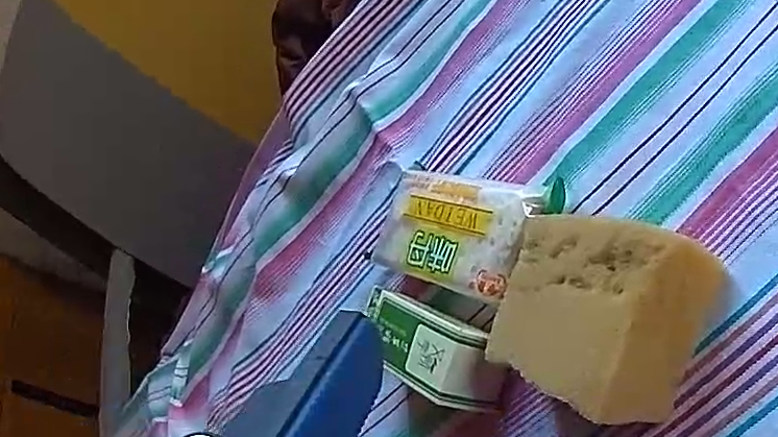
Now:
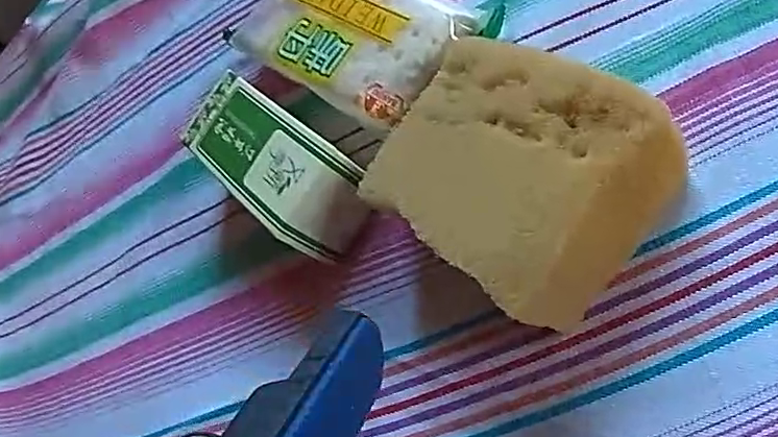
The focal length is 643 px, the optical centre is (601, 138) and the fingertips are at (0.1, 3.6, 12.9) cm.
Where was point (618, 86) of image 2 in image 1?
[638, 228]
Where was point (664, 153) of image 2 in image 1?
[691, 268]
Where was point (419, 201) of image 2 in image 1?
[523, 355]
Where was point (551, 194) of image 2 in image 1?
[604, 328]
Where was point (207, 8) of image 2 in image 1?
[347, 235]
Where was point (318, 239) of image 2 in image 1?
[473, 397]
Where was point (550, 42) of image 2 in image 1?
[604, 197]
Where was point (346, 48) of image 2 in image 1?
[454, 247]
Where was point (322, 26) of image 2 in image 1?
[433, 234]
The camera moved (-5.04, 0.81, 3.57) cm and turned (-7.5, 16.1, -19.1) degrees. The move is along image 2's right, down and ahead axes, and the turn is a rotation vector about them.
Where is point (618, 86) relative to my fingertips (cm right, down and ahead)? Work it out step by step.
In image 1: (638, 228)
Lens distortion: small
Without the rotation = (638, 228) rotated by (7.5, -16.1, 19.1) degrees = (440, 122)
Disparity in x = 440 - 618 = -178 px
Pixels from centre = 440 - 601 = -161 px
Depth = (focal length × move right - pixels from centre × move ahead) / disparity = (643 × (-5.04) - (-161) × 3.57) / (-178) = (-3240.72 - (-574.77)) / (-178) = -2665.95 / (-178) = 15.0 cm
Right of the camera = (x - centre x) × depth / focal length = (618 - 601) × 15.0 / 643 = 0.4 cm
Down from the camera = (y - centre y) × depth / focal length = (86 - 138) × 15.0 / 643 = -1.2 cm
Offset = (right, down, depth) - fingertips = (0.4, -1.2, 15.0) - (0.1, 3.6, 12.9) = (0.3, -4.8, 2.1) cm
Between the fingers? no
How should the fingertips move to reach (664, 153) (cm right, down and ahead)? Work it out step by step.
In image 1: (691, 268)
Lens distortion: small
Without the rotation = (691, 268) rotated by (7.5, -16.1, 19.1) degrees = (479, 176)
Disparity in x = 479 - 664 = -185 px
Pixels from centre = 479 - 601 = -122 px
Depth = (focal length × move right - pixels from centre × move ahead) / disparity = (643 × (-5.04) - (-122) × 3.57) / (-185) = (-3240.72 - (-435.54)) / (-185) = -2805.18 / (-185) = 15.2 cm
Right of the camera = (x - centre x) × depth / focal length = (664 - 601) × 15.2 / 643 = 1.5 cm
Down from the camera = (y - centre y) × depth / focal length = (153 - 138) × 15.2 / 643 = 0.4 cm
Offset = (right, down, depth) - fingertips = (1.5, 0.4, 15.2) - (0.1, 3.6, 12.9) = (1.4, -3.2, 2.3) cm
Between the fingers? no
